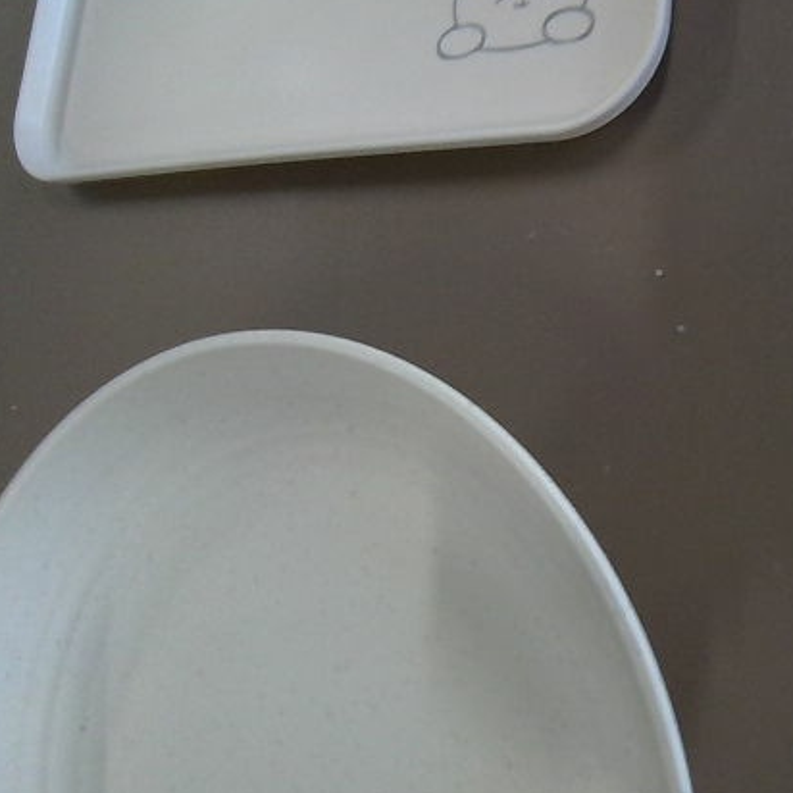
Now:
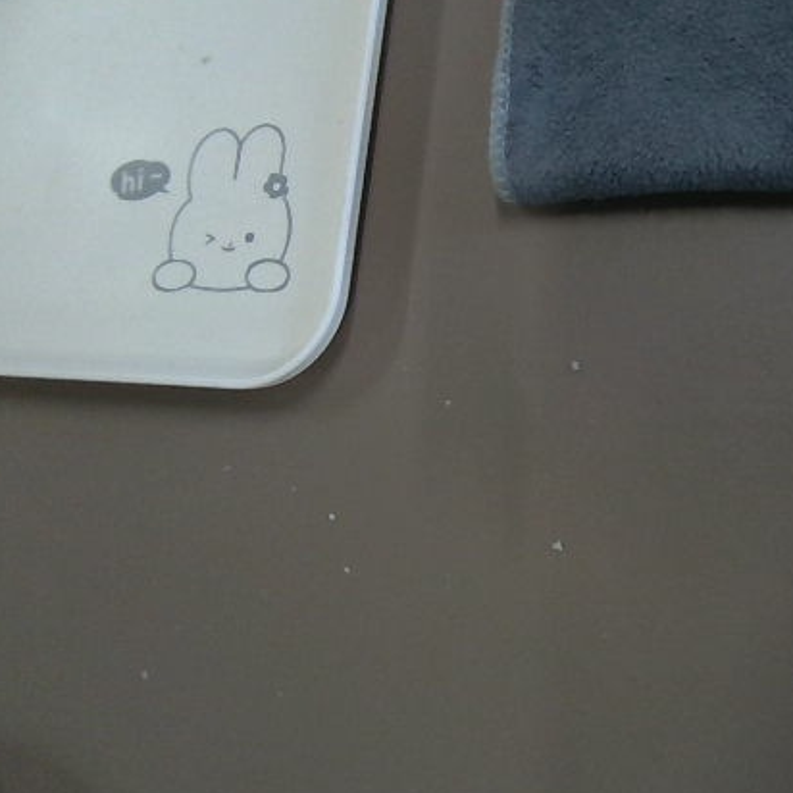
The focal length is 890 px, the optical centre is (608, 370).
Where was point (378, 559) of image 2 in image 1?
[714, 313]
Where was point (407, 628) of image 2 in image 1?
[754, 385]
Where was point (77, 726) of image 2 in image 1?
hidden
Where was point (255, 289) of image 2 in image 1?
[554, 41]
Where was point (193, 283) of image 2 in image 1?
[483, 46]
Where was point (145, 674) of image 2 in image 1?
hidden
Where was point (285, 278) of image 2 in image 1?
[589, 24]
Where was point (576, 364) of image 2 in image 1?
out of view
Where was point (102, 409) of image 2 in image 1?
[387, 189]
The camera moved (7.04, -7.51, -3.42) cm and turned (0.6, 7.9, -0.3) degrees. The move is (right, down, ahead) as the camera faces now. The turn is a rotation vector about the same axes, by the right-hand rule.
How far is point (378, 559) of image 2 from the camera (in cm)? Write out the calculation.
Same point in image 1: (714, 313)
Lens distortion: small
Without the rotation = (714, 313) rotated by (-0.6, -7.9, 0.3) degrees = (591, 323)
Disparity in y = 323 - 559 = -236 px
Pixels from centre = 323 - 370 = -47 px
Depth = (focal length * move down - pixels from centre * move ahead) / disparity = (890 * (-7.51) - (-47) * (-3.42)) / (-236) = (-6683.9 - 160.74) / (-236) = -6844.64 / (-236) = 29.0 cm
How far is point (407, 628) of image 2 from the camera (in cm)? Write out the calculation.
Same point in image 1: (754, 385)
Lens distortion: small
Without the rotation = (754, 385) rotated by (-0.6, -7.9, 0.3) degrees = (630, 395)
Disparity in y = 395 - 628 = -233 px
Pixels from centre = 395 - 370 = 25 px
Depth = (focal length * move down - pixels from centre * move ahead) / disparity = (890 * (-7.51) - 25 * (-3.42)) / (-233) = (-6683.9 - (-85.5)) / (-233) = -6598.4 / (-233) = 28.3 cm
